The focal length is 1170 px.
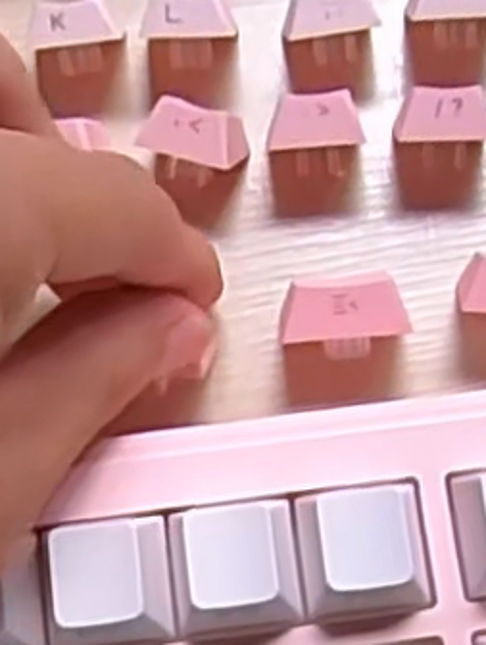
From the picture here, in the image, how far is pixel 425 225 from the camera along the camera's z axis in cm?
22.3

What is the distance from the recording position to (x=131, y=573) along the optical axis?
16.2 centimetres

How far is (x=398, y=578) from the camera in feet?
0.525

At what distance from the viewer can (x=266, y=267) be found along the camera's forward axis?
0.721 feet

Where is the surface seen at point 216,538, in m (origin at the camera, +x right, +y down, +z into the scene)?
(-0.004, 0.030, 0.163)

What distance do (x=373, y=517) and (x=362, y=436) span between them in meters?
0.019

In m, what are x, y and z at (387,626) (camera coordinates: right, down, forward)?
(0.021, 0.045, 0.167)

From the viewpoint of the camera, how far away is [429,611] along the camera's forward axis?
16.7cm

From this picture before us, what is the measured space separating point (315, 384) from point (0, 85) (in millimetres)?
75

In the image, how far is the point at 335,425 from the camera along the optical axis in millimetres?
182

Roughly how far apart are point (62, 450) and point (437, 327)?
0.270 feet

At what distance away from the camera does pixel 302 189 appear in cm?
22.3

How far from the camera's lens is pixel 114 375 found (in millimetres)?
172

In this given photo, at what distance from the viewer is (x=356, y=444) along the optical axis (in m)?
0.178

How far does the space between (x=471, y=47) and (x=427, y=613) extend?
0.116 metres

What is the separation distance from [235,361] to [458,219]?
2.00 inches

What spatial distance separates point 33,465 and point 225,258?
0.076 meters

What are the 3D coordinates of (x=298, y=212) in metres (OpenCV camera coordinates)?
(0.011, -0.021, 0.224)
